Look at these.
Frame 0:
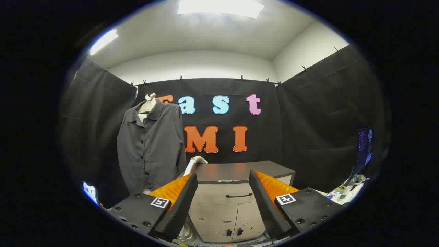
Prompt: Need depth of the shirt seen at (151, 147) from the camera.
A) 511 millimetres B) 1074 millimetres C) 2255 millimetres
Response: A

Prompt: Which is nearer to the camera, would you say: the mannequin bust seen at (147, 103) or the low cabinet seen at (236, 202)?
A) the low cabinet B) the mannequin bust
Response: A

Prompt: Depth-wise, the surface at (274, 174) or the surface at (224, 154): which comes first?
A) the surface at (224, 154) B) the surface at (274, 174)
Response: B

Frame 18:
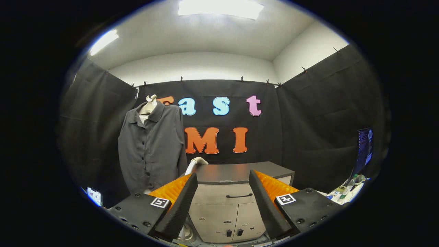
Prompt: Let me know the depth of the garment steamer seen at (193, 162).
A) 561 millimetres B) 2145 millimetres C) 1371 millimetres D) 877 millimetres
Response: A

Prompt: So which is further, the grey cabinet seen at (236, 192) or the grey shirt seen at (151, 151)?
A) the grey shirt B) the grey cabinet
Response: A

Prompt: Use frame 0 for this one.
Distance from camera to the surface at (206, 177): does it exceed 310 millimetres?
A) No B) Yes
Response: B

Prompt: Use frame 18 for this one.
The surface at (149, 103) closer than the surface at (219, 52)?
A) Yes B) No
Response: A

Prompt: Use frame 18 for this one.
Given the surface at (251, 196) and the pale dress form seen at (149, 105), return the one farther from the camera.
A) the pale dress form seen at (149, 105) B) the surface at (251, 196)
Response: A

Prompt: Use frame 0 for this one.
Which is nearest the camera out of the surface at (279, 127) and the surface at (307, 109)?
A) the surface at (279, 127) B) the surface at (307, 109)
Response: B

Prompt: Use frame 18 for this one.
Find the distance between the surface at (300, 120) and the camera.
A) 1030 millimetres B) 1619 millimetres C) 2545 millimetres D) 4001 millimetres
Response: A

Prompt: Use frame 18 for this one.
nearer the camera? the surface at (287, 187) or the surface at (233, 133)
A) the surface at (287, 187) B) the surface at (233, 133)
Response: A

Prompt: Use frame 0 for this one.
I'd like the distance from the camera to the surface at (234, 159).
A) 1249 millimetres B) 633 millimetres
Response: A

